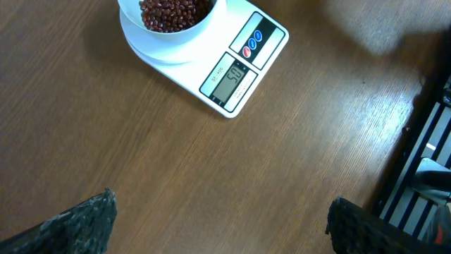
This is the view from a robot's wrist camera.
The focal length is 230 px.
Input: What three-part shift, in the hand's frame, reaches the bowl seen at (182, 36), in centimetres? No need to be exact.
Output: 5 left, 5 up, 22 forward
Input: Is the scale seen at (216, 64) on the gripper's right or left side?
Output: left
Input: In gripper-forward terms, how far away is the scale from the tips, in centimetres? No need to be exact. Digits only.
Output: 25
